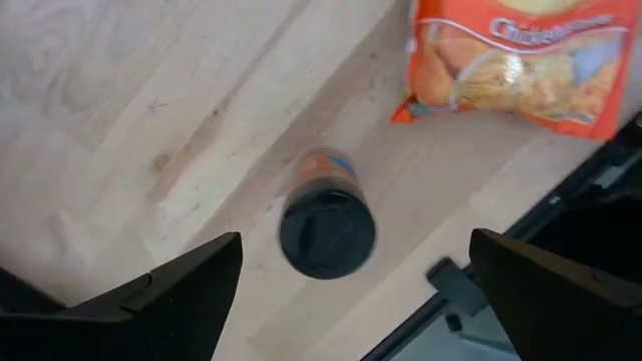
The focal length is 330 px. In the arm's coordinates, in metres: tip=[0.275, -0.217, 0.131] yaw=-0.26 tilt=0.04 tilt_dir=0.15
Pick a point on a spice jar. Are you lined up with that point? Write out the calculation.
Spice jar: pixel (326, 214)
Spot straight below the gripper: (344, 202)
Offset right in the image: about -0.008 m
Offset up in the image: about -0.004 m
Image right, in the arm's axes = (cos(yaw), sin(yaw)) = (cos(-0.26), sin(-0.26)) = (0.966, -0.257)
Image up, in the arm's axes = (-sin(yaw), cos(yaw)) = (0.257, 0.966)
Move = offset right * image right + offset up * image up = -0.008 * (0.966, -0.257) + (-0.004) * (0.257, 0.966) = (-0.009, -0.002) m
Goal = tip + move = (0.275, -0.217) + (-0.009, -0.002) = (0.266, -0.219) m
Distance to move = sqrt((-0.009)^2 + (-0.002)^2) = 0.009 m
Lined up (within 0.02 m)? 0.009 < 0.02, so yes
